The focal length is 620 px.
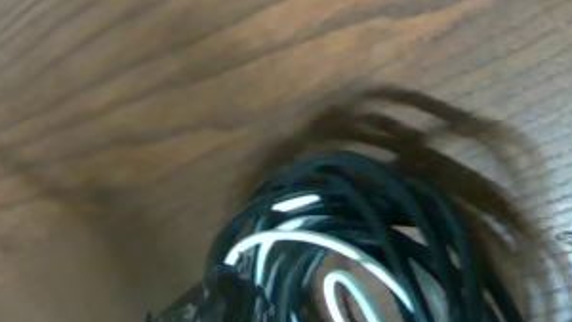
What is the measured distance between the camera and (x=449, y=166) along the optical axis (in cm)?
18.0

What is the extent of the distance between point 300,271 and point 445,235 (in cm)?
5.6

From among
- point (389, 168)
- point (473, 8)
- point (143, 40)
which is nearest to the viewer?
point (473, 8)

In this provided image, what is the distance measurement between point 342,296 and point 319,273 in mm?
11

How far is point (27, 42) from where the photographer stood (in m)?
0.290

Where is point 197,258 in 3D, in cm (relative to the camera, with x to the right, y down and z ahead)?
(-3.3, 3.8, 26.1)

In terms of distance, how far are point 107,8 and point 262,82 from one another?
0.078 meters

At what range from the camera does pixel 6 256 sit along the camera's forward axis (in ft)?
1.144

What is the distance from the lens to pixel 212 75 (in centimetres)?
22.9

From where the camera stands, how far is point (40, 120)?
0.299m

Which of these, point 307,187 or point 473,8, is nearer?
point 473,8

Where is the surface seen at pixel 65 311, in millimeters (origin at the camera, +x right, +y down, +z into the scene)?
(-102, 70, 330)

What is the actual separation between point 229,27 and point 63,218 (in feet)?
0.461

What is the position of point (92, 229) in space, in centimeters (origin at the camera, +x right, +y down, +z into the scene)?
(-8.2, 2.9, 29.9)

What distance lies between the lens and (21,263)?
0.342 meters

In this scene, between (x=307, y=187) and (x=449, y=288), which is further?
(x=307, y=187)

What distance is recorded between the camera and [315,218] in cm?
19.5

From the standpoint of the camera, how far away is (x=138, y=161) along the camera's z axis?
10.51 inches

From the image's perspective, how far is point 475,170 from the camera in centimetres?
17.5

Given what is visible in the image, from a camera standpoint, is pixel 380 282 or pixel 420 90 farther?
pixel 380 282

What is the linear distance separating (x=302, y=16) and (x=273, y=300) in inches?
3.75

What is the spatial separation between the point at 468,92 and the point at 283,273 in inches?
3.46

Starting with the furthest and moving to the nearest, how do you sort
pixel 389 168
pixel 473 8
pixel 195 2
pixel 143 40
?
pixel 143 40 → pixel 195 2 → pixel 389 168 → pixel 473 8
